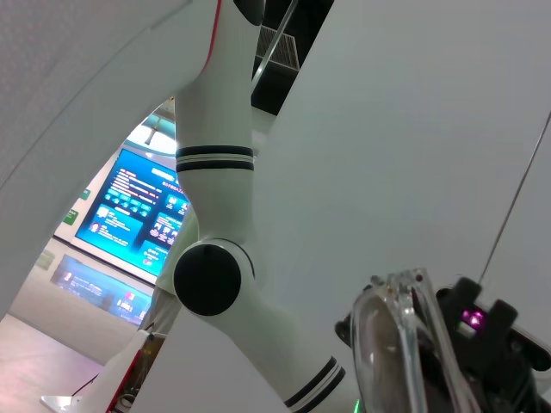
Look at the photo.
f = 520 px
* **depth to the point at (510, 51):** 791 mm
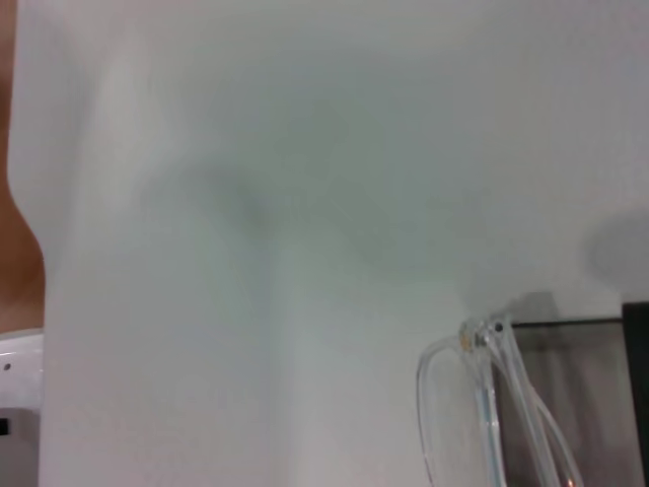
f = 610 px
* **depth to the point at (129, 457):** 285 mm
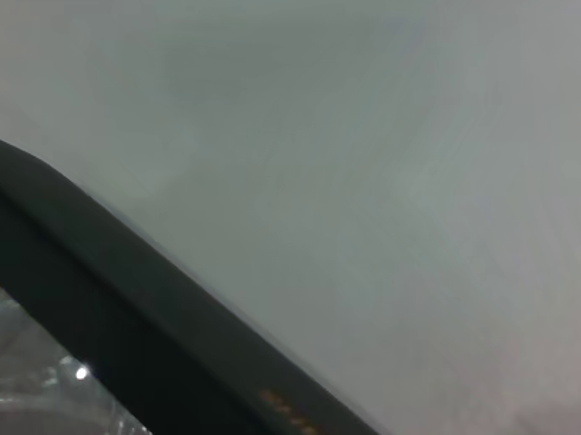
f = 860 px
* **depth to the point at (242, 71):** 314 mm
